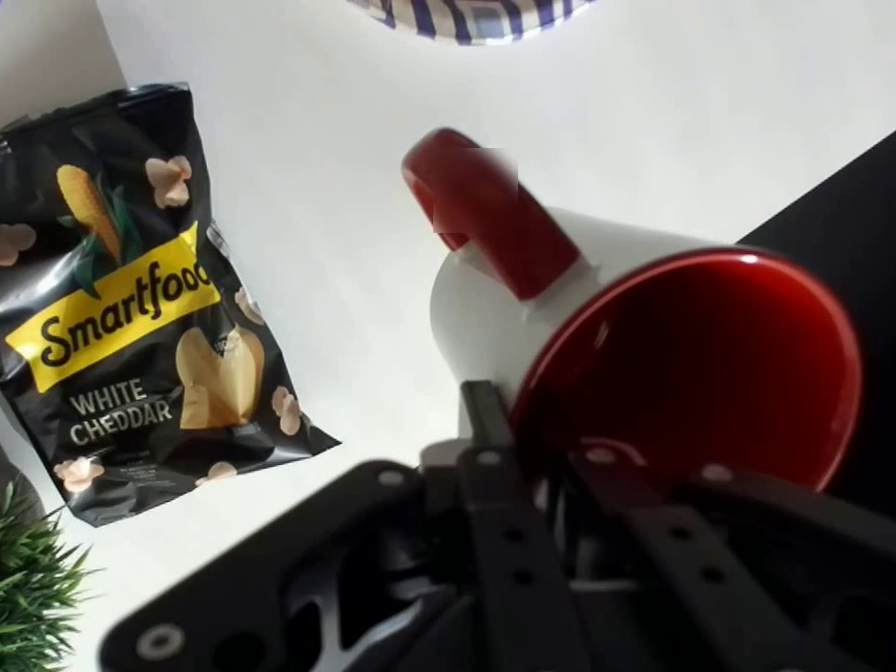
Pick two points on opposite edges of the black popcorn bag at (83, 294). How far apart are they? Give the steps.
Actual size ≈ 16.3 cm
Edges: (12, 124), (169, 499)
Apparent size = sqrt((169 - 12)^2 + (499 - 124)^2) = 407 px
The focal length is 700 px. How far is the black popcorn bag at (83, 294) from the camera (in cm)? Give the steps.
Depth = focal length * actual size / apparent size = 700 * 16.3 / 407 = 28.0 cm
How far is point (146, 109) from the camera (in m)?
0.235
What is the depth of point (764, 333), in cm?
17.5
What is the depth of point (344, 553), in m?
0.103
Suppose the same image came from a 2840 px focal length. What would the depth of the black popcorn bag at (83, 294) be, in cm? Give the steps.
Depth = focal length * actual size / apparent size = 2840 * 16.3 / 407 = 113.7 cm
